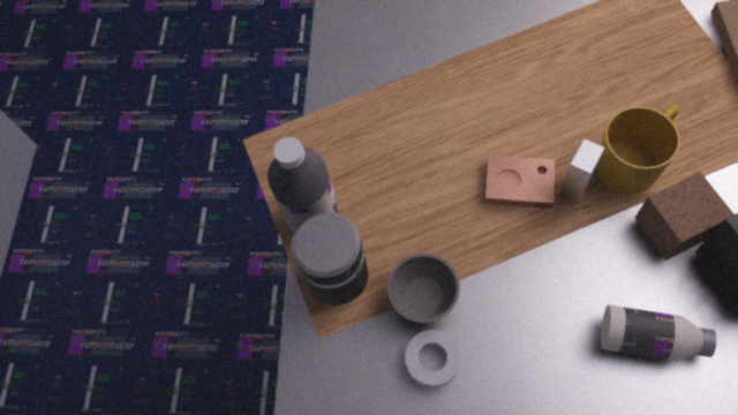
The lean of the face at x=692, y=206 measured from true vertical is 90°.
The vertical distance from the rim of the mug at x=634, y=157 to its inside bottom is 3 inches.
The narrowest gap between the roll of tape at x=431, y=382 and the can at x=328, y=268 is 3 inches.
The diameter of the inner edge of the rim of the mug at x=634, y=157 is 3 inches.
